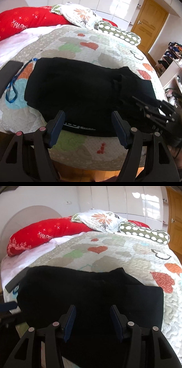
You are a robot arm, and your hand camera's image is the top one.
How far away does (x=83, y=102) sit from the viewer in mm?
161

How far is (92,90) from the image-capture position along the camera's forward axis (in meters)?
0.178

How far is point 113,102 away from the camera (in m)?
0.181

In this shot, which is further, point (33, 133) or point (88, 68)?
point (88, 68)

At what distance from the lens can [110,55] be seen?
14.22 inches

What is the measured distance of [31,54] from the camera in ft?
0.786

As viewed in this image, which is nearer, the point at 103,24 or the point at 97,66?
the point at 97,66

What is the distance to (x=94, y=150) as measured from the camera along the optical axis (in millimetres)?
137

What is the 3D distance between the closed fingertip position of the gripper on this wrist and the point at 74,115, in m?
0.027

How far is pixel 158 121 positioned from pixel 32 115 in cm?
22.8

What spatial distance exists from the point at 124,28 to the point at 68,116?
2325mm

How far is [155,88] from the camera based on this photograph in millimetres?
311

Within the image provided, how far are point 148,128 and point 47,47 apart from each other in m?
0.436

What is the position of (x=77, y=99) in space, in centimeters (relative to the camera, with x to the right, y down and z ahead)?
(-2.5, 1.6, 16.0)

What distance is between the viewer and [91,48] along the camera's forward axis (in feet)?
1.152

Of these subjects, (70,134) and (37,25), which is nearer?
(70,134)

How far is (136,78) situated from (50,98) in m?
0.242

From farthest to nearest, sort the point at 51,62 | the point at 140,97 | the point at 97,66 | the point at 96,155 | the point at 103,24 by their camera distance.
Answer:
the point at 103,24 > the point at 97,66 > the point at 140,97 > the point at 51,62 > the point at 96,155

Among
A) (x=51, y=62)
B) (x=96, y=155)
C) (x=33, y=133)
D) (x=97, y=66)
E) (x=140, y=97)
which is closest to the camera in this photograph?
(x=33, y=133)

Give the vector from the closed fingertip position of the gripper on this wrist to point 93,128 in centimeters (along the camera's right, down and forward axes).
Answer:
(1.1, 3.2, 1.5)

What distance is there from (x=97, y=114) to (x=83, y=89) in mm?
57

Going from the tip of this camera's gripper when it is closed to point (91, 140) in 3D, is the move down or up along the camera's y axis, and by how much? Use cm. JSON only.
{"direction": "down", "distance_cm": 5.9}

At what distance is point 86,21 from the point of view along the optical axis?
0.533 meters

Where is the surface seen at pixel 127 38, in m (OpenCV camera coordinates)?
(0.323, -0.449, 0.599)

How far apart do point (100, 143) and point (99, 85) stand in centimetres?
12.3

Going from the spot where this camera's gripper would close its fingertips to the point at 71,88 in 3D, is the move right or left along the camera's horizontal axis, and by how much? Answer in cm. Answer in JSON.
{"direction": "left", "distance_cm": 3.2}

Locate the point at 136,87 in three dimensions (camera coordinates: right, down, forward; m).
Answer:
(0.126, -0.011, 0.218)
